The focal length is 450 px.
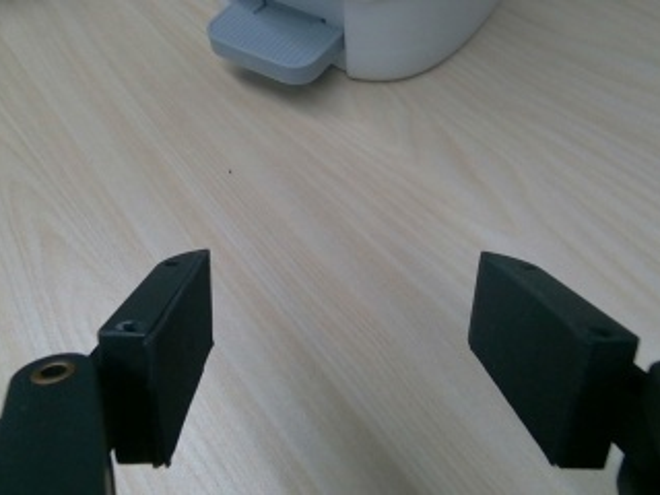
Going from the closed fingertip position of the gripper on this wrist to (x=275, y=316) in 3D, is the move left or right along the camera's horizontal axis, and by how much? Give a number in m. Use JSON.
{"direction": "left", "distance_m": 0.024}

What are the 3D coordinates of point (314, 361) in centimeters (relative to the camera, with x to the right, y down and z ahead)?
(-0.6, 4.6, 18.0)

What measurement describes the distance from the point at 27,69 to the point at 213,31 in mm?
133

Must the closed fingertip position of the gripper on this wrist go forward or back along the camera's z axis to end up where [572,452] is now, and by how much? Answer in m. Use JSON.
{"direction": "back", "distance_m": 0.039}

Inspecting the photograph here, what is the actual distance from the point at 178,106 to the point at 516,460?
23.2cm

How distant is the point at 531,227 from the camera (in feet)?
0.67

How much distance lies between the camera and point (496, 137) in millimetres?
229

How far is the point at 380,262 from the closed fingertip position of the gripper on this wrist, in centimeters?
8.9

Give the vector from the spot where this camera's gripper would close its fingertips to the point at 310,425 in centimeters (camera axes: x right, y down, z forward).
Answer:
(-0.8, 6.1, 5.6)

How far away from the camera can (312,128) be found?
235 mm

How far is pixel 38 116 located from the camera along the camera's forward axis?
24.7 cm

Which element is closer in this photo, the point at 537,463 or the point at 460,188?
the point at 537,463

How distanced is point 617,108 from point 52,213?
0.29 m

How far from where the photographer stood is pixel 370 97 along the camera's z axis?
0.800 ft

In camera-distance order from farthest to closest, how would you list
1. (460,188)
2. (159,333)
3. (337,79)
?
1. (337,79)
2. (460,188)
3. (159,333)

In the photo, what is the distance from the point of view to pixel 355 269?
0.20 m

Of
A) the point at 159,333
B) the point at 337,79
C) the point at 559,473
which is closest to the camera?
the point at 159,333

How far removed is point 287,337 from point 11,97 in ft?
0.74

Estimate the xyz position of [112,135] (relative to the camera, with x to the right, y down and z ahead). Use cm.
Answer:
(-12.0, -6.2, 23.8)

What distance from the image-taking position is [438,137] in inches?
9.07

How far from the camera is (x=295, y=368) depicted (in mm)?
179

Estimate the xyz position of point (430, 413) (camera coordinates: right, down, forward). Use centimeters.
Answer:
(3.7, 6.2, 17.0)

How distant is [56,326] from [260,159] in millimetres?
123

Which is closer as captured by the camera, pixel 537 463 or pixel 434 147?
pixel 537 463

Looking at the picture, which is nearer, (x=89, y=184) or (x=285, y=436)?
(x=285, y=436)

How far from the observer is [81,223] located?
0.697 feet

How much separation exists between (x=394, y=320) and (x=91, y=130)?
0.19m
